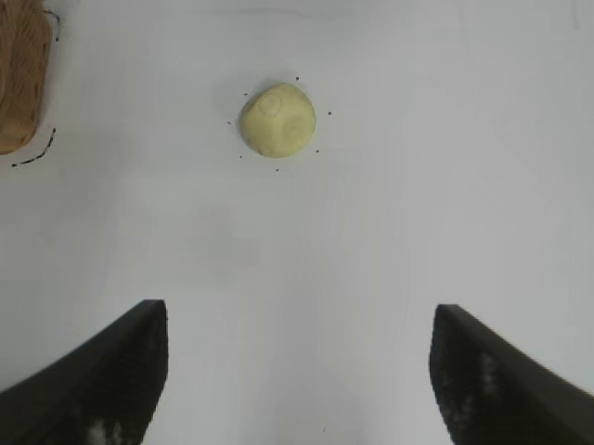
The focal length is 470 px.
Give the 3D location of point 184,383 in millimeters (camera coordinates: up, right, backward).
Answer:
(-131, -89, -367)

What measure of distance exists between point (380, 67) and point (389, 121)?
0.052m

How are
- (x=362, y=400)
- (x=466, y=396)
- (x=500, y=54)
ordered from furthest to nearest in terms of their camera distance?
(x=500, y=54) > (x=362, y=400) > (x=466, y=396)

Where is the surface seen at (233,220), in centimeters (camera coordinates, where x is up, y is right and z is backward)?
(-0.7, -5.6, -39.6)

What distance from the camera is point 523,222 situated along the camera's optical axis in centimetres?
38.8

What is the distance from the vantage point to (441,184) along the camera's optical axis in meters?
0.397

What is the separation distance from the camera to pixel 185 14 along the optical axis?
0.441 metres

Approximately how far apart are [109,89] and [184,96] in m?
0.067

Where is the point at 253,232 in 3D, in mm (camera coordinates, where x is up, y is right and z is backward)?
(-17, -38, -393)

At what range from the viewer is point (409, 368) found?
36.5 cm

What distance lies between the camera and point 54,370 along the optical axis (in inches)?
3.29

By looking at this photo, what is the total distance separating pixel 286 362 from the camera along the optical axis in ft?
1.209

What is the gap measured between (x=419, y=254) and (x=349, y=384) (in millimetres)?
115

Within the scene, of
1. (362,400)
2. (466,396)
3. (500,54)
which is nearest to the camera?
(466,396)

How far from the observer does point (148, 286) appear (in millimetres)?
385

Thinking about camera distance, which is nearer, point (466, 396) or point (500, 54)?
point (466, 396)

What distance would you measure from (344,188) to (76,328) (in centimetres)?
24.2

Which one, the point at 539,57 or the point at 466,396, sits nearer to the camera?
the point at 466,396

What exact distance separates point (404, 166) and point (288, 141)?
0.100 meters

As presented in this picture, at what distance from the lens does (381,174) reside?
1.316 feet

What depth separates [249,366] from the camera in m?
0.369

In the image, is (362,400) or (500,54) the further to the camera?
(500,54)

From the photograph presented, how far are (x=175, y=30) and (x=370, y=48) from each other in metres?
0.178
